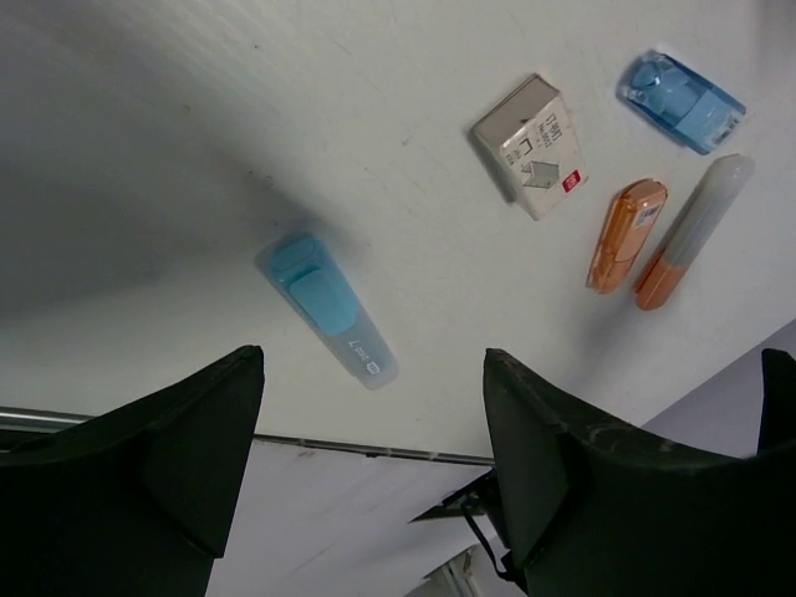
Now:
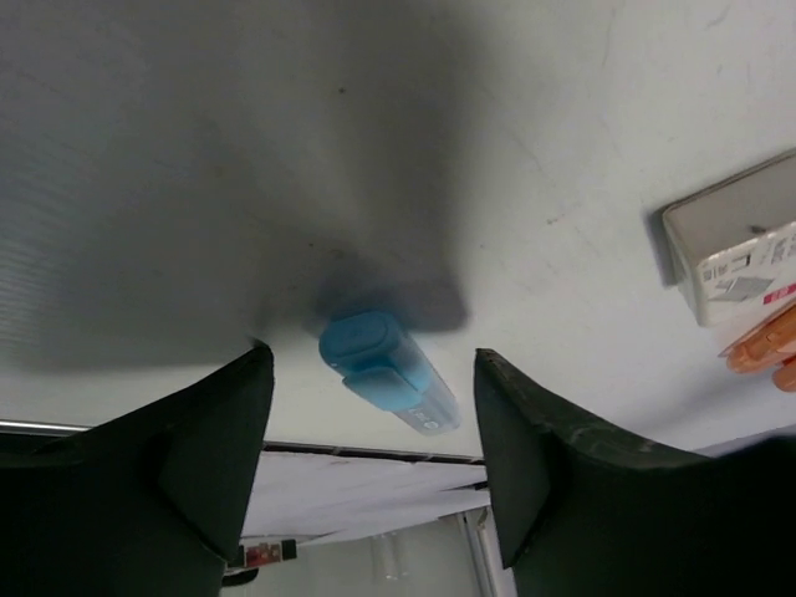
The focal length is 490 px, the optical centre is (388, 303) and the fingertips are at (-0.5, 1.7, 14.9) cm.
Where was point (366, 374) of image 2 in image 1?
[303, 280]
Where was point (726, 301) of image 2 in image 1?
[537, 187]
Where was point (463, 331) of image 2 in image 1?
[373, 260]
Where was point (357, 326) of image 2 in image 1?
[293, 247]
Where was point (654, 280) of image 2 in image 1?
[497, 196]
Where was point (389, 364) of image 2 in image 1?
[320, 269]
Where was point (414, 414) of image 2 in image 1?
[355, 349]
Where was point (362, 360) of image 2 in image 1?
[299, 269]
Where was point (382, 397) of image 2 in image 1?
[322, 309]
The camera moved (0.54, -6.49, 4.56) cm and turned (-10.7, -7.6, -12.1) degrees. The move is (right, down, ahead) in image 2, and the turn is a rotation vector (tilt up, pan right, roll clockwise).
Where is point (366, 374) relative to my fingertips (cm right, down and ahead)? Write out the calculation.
Match in image 1: (303, 280)
Lens distortion: small
With the camera's turn undone = (303, 280) rotated by (10.7, 7.6, 12.1) degrees = (384, 177)
Shift in y = 177 - 374 = -197 px
Pixels from centre = 177 - 303 = -126 px
Depth = (focal length * move down - pixels from centre * move ahead) / shift = (490 * (-6.49) - (-126) * 4.56) / (-197) = (-3180.1 - (-574.56)) / (-197) = -2605.54 / (-197) = 13.2 cm
Right of the camera = (x - centre x) * depth / focal length = (366 - 388) * 13.2 / 490 = -0.6 cm
Down from the camera = (y - centre y) * depth / focal length = (374 - 303) * 13.2 / 490 = 1.9 cm
Offset = (right, down, depth) - fingertips = (-0.6, 1.9, 13.2) - (-0.5, 1.7, 14.9) = (-0.1, 0.2, -1.7) cm
Is that point where the fingertips would close? maybe
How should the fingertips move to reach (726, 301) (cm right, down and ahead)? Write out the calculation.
Match in image 1: (537, 187)
Lens distortion: small
With the camera's turn undone = (537, 187) rotated by (10.7, 7.6, 12.1) degrees = (657, 122)
Shift in y = 122 - 301 = -179 px
Pixels from centre = 122 - 303 = -181 px
Depth = (focal length * move down - pixels from centre * move ahead) / shift = (490 * (-6.49) - (-181) * 4.56) / (-179) = (-3180.1 - (-825.36)) / (-179) = -2354.74 / (-179) = 13.2 cm
Right of the camera = (x - centre x) * depth / focal length = (726 - 388) * 13.2 / 490 = 9.1 cm
Down from the camera = (y - centre y) * depth / focal length = (301 - 303) * 13.2 / 490 = -0.1 cm
Offset = (right, down, depth) - fingertips = (9.1, -0.1, 13.2) - (-0.5, 1.7, 14.9) = (9.6, -1.8, -1.7) cm
Is that point where the fingertips would close? no
